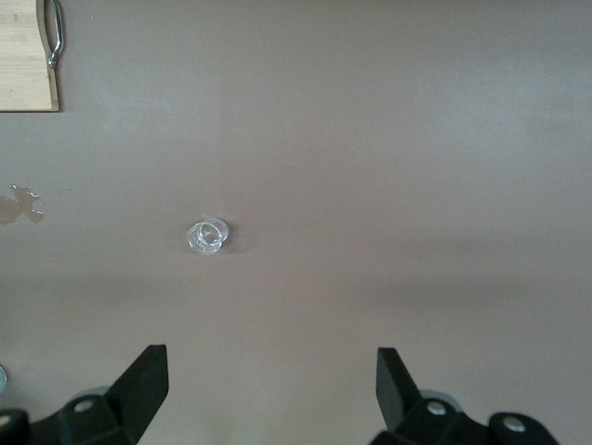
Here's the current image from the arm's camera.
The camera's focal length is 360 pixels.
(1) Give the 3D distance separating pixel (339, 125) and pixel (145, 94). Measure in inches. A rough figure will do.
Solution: ~12 in.
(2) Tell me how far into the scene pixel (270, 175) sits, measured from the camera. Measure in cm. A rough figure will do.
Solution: ~56 cm.
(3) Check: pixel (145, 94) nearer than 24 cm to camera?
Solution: No.
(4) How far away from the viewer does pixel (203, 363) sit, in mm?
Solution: ~625 mm.
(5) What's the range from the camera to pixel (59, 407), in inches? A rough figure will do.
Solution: ~25 in.
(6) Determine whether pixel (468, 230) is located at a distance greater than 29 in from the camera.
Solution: No.
